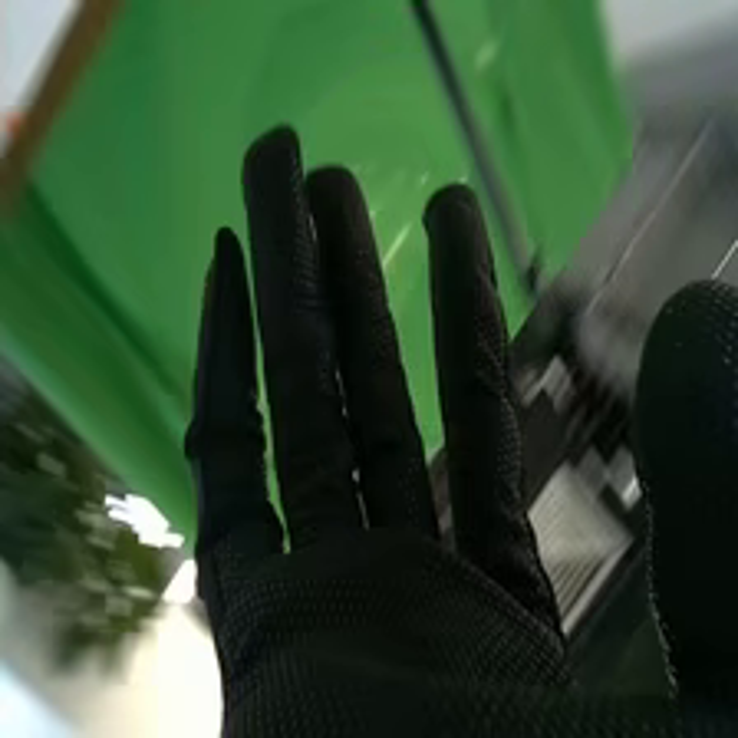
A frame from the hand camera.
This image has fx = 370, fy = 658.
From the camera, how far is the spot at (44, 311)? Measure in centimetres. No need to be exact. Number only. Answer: 107
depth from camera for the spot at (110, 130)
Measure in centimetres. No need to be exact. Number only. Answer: 106
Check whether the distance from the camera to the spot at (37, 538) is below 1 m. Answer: no
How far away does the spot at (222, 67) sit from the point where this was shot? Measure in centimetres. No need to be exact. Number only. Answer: 110
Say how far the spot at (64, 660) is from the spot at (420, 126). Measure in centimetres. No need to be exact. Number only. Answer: 296
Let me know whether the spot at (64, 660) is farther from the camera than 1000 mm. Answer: yes
